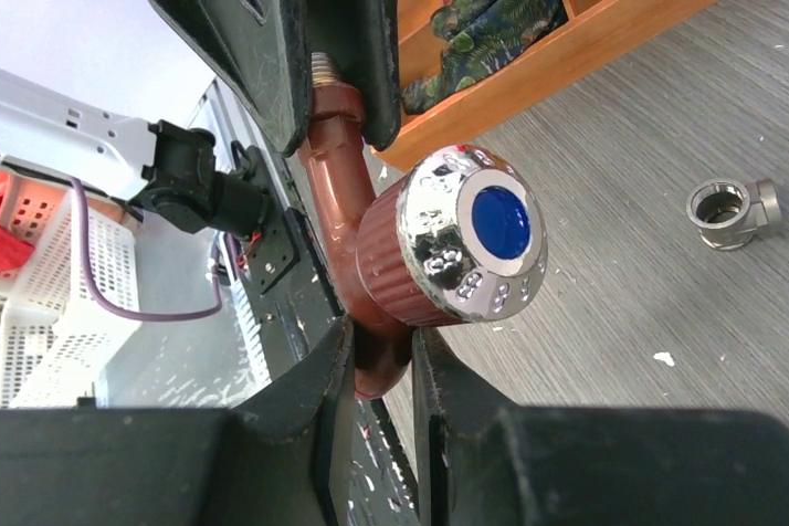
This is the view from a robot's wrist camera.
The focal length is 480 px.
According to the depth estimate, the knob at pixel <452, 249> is 0.092 m from the camera.
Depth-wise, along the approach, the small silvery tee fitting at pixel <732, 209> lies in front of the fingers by 0.089 m.
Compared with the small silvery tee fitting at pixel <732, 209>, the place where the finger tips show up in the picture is lower.
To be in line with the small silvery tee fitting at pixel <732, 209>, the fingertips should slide 0.169 m to the right.
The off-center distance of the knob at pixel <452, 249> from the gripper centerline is 0.014 m to the right.
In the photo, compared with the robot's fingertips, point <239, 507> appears lower.
